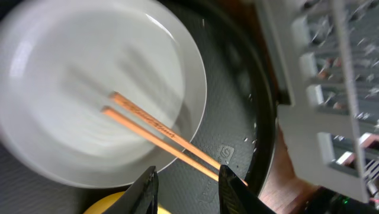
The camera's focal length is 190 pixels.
### How much further along its pointing direction must the tool tip go to reach the level of the pale plate near (72, 89)? Roughly is fine.
10 cm

### I'm trying to aim at the pale plate near (72, 89) — tell me the sideways and up/down shift. Roughly is fine.
11 cm to the left / 1 cm up

### Tell me the sideways distance I'd have to cover to line up with the wooden chopsticks near (159, 126). Roughly is fine.
3 cm to the left

